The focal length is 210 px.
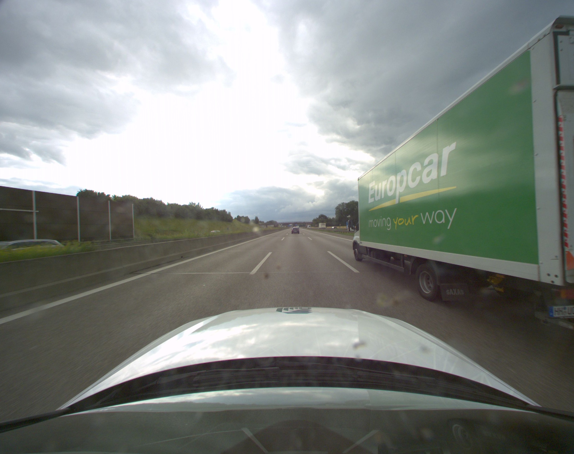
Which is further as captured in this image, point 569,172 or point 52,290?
point 52,290

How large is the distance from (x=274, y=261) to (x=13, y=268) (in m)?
7.17

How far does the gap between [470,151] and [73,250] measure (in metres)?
9.21

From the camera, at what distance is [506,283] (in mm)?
2916

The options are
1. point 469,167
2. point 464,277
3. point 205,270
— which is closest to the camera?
point 469,167

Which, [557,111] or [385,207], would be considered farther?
[385,207]

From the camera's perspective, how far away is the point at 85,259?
601 centimetres

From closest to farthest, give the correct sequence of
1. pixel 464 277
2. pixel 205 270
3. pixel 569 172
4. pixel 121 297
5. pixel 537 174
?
pixel 569 172
pixel 537 174
pixel 464 277
pixel 121 297
pixel 205 270

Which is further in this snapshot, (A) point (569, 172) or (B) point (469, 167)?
(B) point (469, 167)

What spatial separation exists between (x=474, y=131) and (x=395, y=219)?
257 centimetres

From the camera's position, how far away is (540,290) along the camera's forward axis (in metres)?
2.89

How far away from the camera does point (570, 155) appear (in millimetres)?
1933

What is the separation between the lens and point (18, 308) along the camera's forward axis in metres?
4.30

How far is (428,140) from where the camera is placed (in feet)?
12.8

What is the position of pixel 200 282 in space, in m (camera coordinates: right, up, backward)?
(-2.57, -1.57, -6.06)

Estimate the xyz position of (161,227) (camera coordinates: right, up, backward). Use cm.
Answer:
(-3508, -55, -5828)

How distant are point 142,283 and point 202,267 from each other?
2.42 metres

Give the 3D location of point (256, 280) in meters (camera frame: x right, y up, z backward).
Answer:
(-1.02, -1.57, -6.31)

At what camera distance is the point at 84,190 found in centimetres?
4530

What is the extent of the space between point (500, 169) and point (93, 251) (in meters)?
9.51

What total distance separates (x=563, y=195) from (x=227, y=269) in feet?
25.5

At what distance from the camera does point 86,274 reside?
5963 millimetres

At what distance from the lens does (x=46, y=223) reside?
27.3m
